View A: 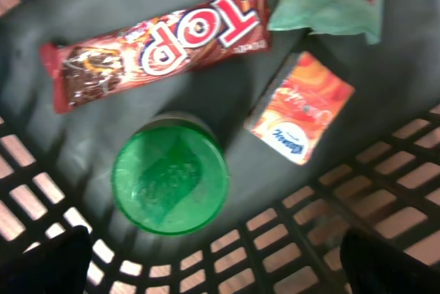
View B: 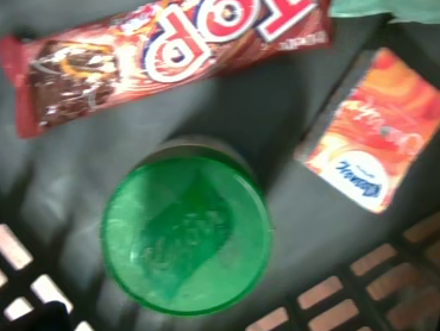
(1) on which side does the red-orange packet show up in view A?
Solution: right
